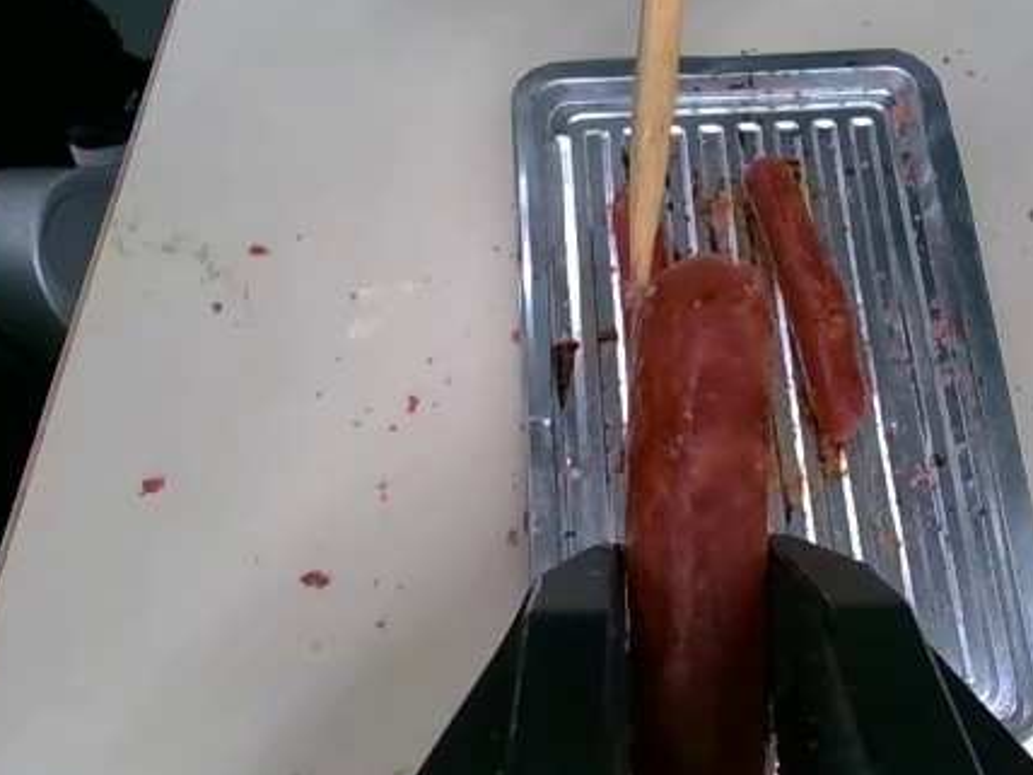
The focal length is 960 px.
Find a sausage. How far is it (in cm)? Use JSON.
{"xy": [800, 261], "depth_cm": 28.1}
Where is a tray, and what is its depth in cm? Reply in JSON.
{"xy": [923, 503], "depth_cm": 27.2}
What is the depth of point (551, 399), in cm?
27.5
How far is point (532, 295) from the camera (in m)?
0.284
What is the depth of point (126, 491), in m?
0.282
